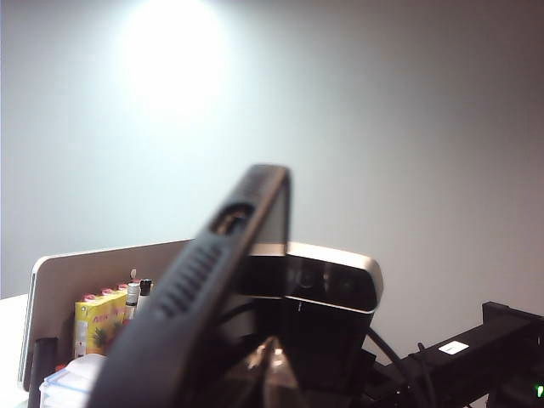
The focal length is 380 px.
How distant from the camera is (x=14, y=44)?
233.9 cm

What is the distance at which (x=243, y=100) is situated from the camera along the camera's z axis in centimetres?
204.2

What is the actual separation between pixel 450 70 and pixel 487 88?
0.612 ft

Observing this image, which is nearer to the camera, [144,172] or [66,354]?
[66,354]

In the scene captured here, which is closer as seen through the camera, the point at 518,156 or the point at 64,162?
the point at 518,156

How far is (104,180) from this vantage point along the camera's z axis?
2.219 metres

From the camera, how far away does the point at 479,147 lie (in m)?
1.798

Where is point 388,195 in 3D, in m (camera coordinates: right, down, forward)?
(0.532, -0.049, 1.890)

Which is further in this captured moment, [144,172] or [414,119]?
[144,172]

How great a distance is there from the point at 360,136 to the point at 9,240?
2174 millimetres

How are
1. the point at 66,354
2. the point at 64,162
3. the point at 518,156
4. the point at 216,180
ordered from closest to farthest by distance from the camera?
the point at 66,354, the point at 518,156, the point at 216,180, the point at 64,162

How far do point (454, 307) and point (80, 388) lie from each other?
63.98 inches

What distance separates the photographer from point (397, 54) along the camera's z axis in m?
1.873

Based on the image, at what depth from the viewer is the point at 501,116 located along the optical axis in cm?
177.7

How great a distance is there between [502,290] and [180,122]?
1813 millimetres

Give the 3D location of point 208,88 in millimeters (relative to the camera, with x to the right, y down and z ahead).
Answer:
(-381, -626, 2082)

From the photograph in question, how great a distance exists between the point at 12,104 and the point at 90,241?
979mm

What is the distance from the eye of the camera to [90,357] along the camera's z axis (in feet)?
2.862

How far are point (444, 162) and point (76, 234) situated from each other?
2045 mm

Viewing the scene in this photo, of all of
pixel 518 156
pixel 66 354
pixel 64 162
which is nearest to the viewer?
pixel 66 354

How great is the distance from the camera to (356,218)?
6.321 feet

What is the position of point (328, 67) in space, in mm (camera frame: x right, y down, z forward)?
(247, -692, 1945)

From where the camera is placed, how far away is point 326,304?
19.7 centimetres
